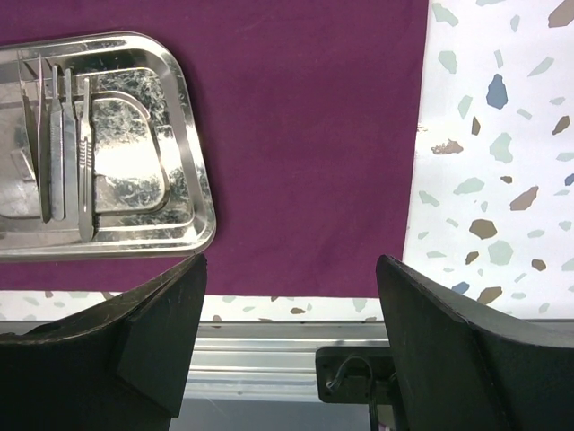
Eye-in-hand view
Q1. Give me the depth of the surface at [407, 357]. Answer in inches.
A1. I'd say 4.3 in.

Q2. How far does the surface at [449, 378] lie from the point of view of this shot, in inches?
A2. Looks like 3.2 in.

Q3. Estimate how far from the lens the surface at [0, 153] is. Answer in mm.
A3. It's 271 mm away.

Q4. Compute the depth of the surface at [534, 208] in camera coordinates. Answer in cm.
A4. Maybe 24.7 cm.

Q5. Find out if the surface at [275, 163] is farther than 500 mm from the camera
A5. nope

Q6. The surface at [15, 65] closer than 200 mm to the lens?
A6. nope

